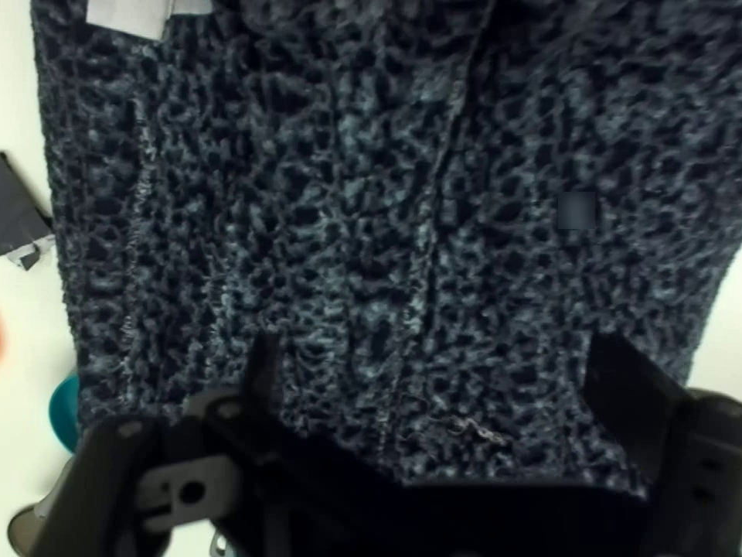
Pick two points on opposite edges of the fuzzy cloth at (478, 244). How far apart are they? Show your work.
Physical size ≈ 34.3 cm
Edges: (58, 244), (739, 244)
Apparent size = 739 − 58 = 681 px
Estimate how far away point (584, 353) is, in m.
0.26
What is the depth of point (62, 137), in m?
0.27
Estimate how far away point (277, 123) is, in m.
0.22
